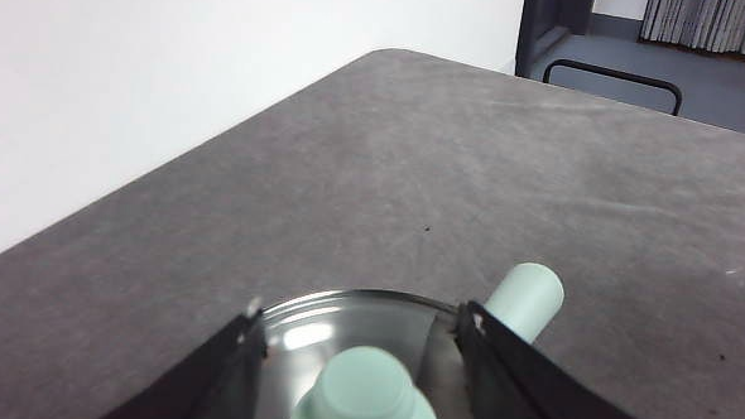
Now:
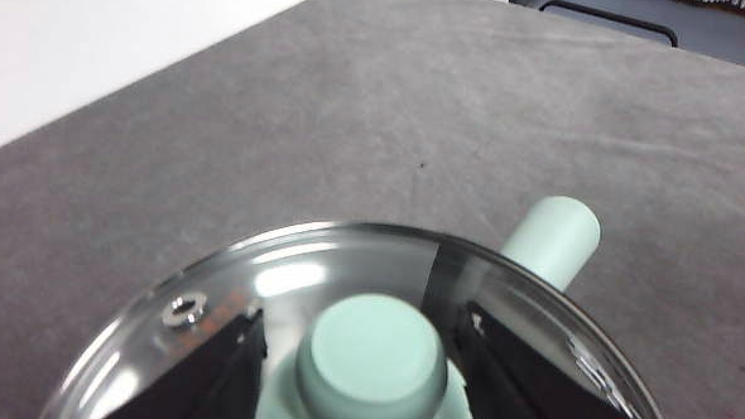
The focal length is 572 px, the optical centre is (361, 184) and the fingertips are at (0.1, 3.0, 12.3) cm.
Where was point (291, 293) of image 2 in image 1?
[311, 349]
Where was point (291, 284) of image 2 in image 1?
[311, 342]
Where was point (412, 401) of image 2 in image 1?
out of view
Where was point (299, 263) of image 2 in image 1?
[317, 322]
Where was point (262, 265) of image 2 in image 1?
[288, 325]
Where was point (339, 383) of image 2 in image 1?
[340, 407]
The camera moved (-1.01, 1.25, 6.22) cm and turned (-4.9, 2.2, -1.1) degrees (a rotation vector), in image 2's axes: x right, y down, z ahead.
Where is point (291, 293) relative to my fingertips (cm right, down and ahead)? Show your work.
Match in image 1: (311, 349)
Lens distortion: small
Without the rotation = (311, 349) rotated by (4.9, -2.2, 1.1) degrees = (287, 297)
Disparity in x = 287 − 291 = -4 px, too small to triangulate
Depth by eye ≈ 18.8 cm
Right of the camera = (x − centre x) × depth / focal length = (291 − 361) × 18.8 / 572 = -2.3 cm
Down from the camera = (y − centre y) × depth / focal length = (293 − 184) × 18.8 / 572 = 3.6 cm
From the fingertips = (right, down, depth) − fingertips = (-2.3, 3.6, 18.8) − (0.1, 3.0, 12.3) = (-2.4, 0.6, 6.5) cm
If I closed now, would that point be between the fingertips? no
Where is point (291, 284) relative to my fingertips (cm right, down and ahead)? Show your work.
Match in image 1: (311, 342)
Lens distortion: small
Without the rotation = (311, 342) rotated by (4.9, -2.2, 1.1) degrees = (287, 290)
Disparity in y = 290 − 284 = 6 px, too small to triangulate
Depth by eye ≈ 18.9 cm
Right of the camera = (x − centre x) × depth / focal length = (291 − 361) × 18.9 / 572 = -2.3 cm
Down from the camera = (y − centre y) × depth / focal length = (284 − 184) × 18.9 / 572 = 3.3 cm
From the fingertips = (right, down, depth) − fingertips = (-2.3, 3.3, 18.9) − (0.1, 3.0, 12.3) = (-2.4, 0.3, 6.6) cm
If I closed now, would that point be between the fingertips? no
